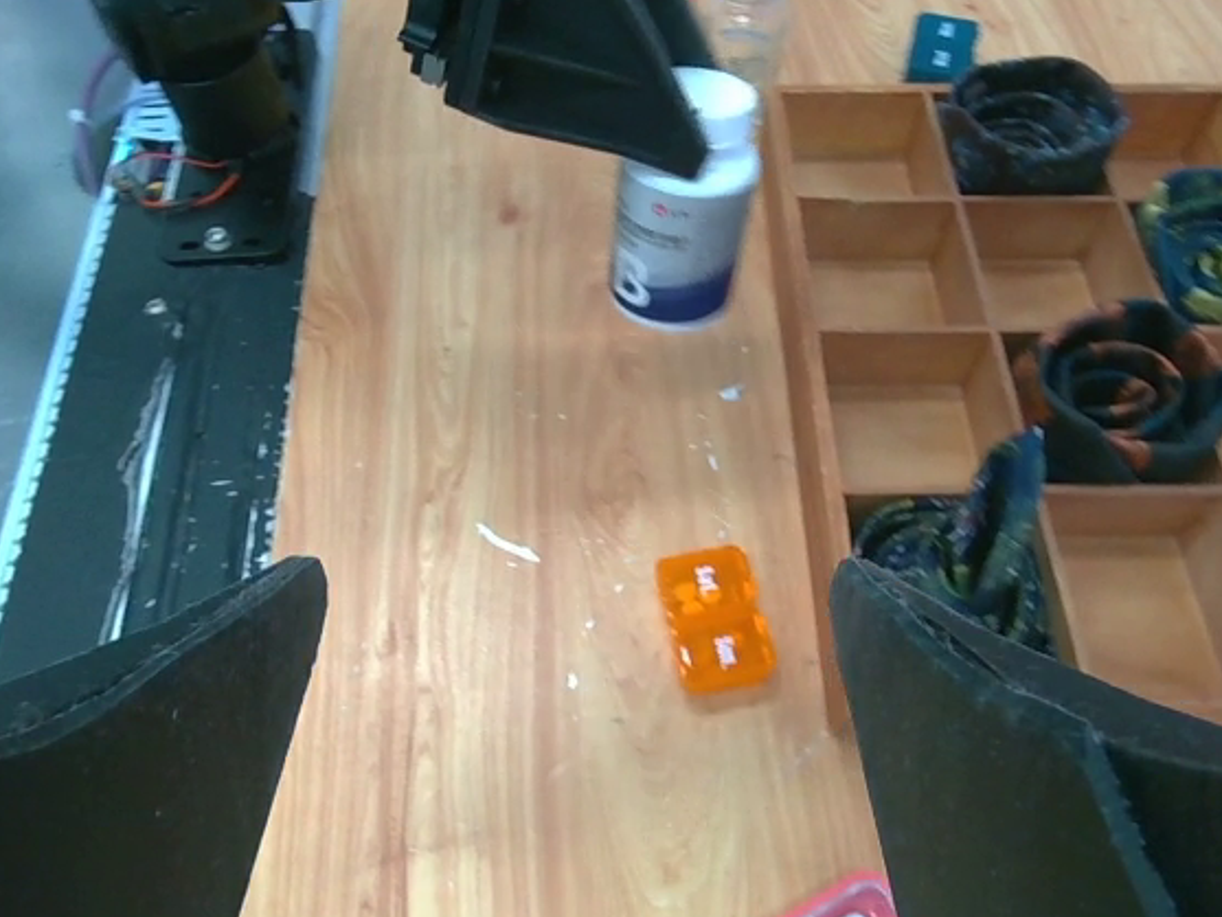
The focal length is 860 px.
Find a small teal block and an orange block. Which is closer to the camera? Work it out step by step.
Small teal block: pixel (942, 47), depth ≈ 52.7 cm
Orange block: pixel (709, 591), depth ≈ 36.0 cm
Depths: 36.0 < 52.7
Closer: orange block
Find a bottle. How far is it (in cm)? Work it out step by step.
Pixel: (679, 229)
Edge pixels: (619, 181), (747, 214)
Span in pixels = √((747 - 619)² + (214 - 181)²) = 132 px
Physical span ≈ 4.7 cm
Depth = focal length · physical span / span in pixels = 860 · 4.7 / 132 = 30.6 cm
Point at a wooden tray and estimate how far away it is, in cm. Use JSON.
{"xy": [913, 288], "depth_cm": 46.2}
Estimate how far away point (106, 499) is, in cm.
40.6
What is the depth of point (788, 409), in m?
0.43
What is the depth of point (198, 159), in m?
0.50
